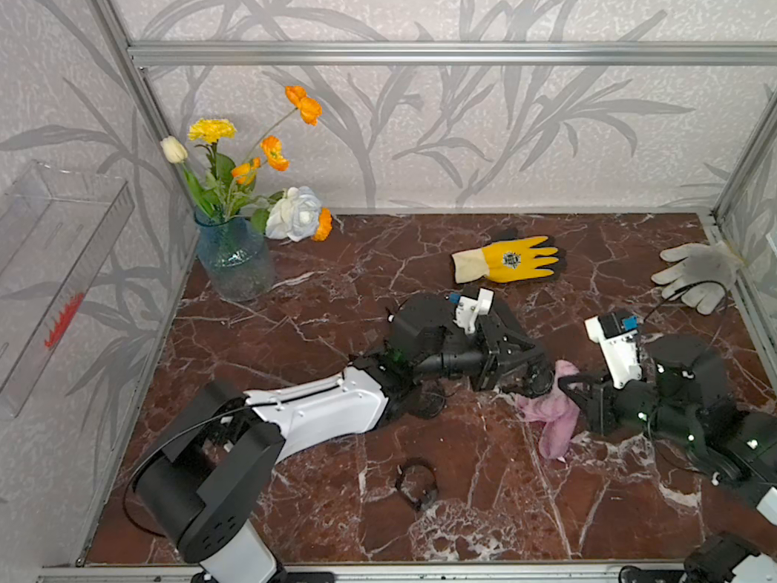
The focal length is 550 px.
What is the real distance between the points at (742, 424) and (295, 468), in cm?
64.5
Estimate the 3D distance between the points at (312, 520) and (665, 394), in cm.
55.1
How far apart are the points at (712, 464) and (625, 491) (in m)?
0.35
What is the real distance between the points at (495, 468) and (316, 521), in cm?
28.6
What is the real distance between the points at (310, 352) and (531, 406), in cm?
42.3
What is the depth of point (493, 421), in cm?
92.5
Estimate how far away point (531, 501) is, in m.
0.84
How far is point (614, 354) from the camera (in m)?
0.67
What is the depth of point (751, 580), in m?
0.62
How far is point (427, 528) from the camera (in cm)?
81.6
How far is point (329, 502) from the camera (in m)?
0.84
